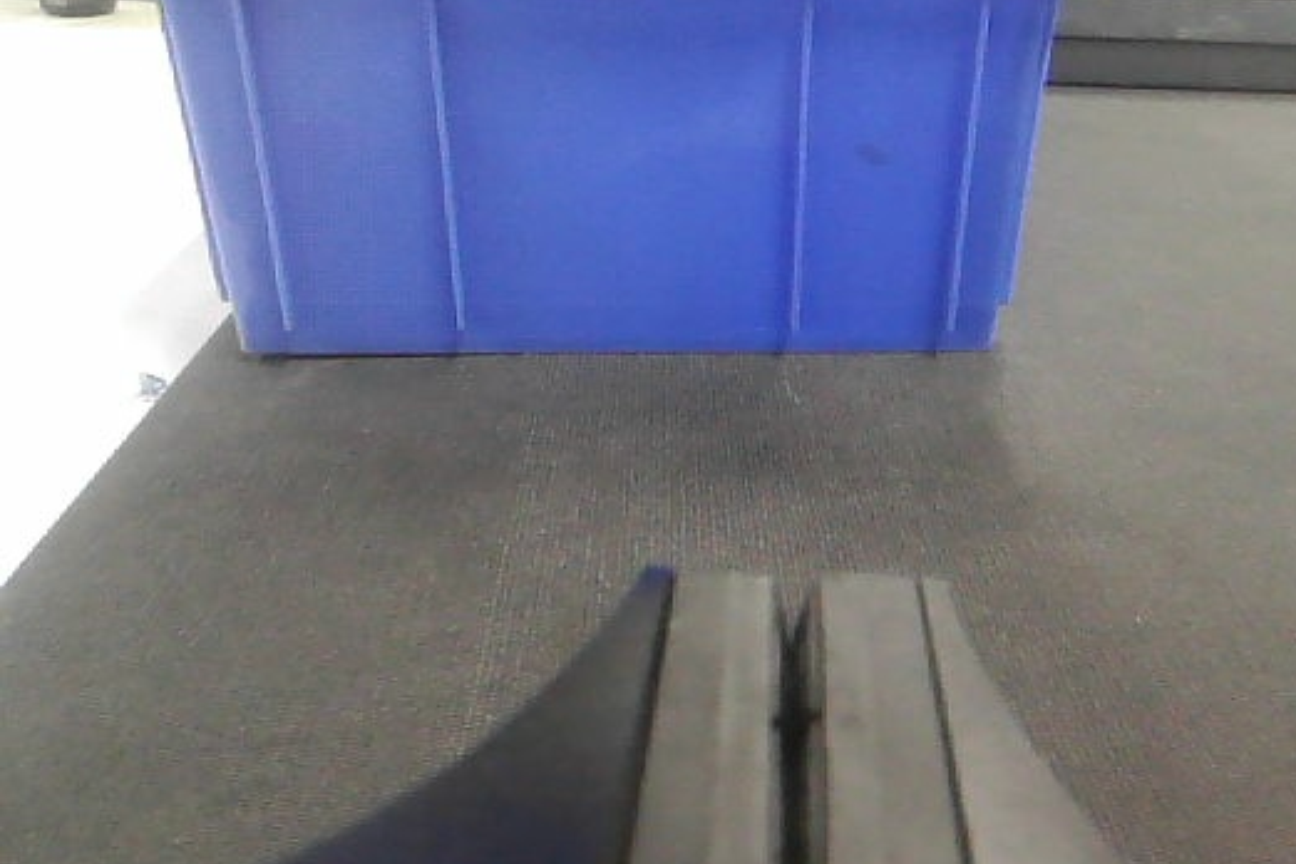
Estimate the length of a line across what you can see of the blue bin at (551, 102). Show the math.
Actual span: about 31.5 cm
Opposite edges: (181, 106), (1040, 99)
Span in the image = sqrt((1040 - 181)^2 + (106 - 99)^2) = 859 px
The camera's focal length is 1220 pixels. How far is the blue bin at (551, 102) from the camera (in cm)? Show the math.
Distance from the camera = focal length * actual span / span in the image = 1220 * 31.5 / 859 = 44.7 cm
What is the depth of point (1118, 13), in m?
1.056
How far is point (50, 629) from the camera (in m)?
0.326
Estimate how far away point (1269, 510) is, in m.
0.416
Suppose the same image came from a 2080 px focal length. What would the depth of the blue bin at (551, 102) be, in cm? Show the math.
Distance from the camera = focal length * actual span / span in the image = 2080 * 31.5 / 859 = 76.3 cm
